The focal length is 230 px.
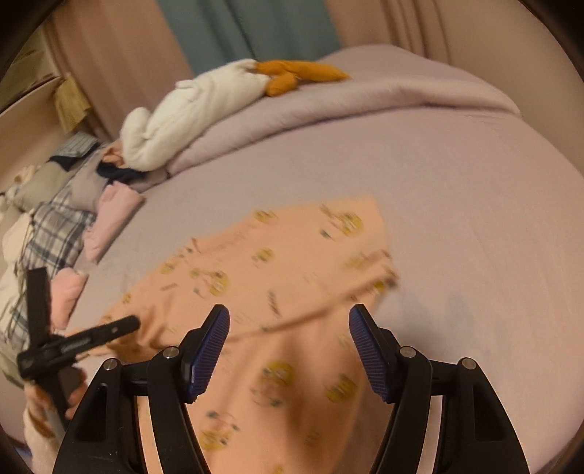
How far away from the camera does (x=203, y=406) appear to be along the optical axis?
0.178m

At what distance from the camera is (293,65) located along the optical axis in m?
0.547

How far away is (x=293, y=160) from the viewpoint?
1.333 ft

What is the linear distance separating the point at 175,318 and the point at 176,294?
0.038m

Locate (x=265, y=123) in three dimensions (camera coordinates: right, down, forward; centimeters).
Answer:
(-6.2, -30.8, 48.3)

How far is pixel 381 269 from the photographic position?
0.208m

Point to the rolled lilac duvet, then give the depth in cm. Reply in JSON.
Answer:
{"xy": [365, 98], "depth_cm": 41.6}

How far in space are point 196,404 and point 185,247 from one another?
24.3 centimetres

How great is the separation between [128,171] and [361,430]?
83.4 centimetres

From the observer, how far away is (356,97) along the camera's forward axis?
41.9 centimetres

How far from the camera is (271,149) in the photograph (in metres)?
0.471

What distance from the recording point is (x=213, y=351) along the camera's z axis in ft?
0.286

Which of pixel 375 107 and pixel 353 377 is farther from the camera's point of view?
pixel 375 107

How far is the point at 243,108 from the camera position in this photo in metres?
0.586

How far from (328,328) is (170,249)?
314 mm

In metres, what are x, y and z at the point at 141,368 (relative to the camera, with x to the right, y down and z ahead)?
(-0.058, 0.046, 0.065)

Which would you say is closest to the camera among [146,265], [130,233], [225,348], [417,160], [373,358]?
[373,358]

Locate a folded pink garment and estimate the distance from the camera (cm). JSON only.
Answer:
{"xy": [113, 219], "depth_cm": 49.4}

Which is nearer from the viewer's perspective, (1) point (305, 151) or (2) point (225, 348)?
(2) point (225, 348)
